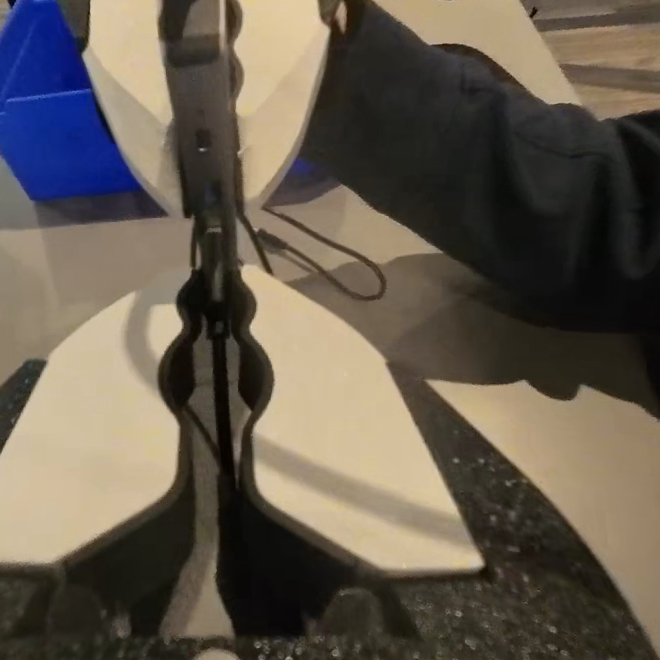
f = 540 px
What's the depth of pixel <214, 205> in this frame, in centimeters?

11.6 centimeters

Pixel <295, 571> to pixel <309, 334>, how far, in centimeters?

4.4 centimeters

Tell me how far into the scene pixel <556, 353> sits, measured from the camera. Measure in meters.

0.364 meters

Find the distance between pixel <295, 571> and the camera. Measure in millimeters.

72 millimeters

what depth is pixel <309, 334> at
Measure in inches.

4.1 inches

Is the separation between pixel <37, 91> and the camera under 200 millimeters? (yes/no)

No

